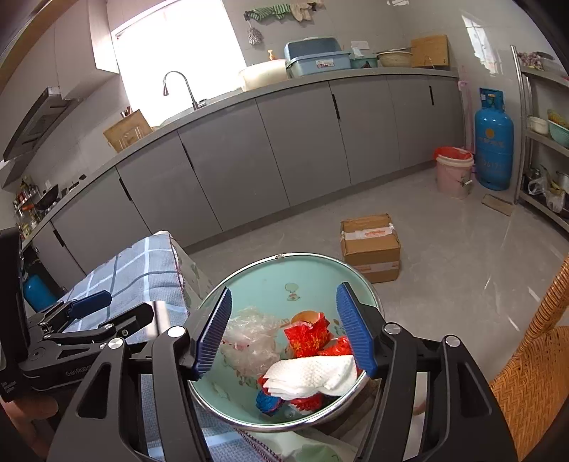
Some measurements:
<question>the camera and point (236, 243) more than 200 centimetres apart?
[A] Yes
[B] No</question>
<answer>B</answer>
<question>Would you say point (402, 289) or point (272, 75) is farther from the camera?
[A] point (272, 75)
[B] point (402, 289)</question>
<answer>A</answer>
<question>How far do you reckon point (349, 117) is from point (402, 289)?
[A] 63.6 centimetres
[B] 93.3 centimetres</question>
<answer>B</answer>
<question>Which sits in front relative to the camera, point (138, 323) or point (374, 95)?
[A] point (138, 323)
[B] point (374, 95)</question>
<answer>A</answer>
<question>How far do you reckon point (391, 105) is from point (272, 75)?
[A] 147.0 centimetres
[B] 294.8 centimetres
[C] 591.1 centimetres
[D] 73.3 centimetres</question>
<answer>D</answer>
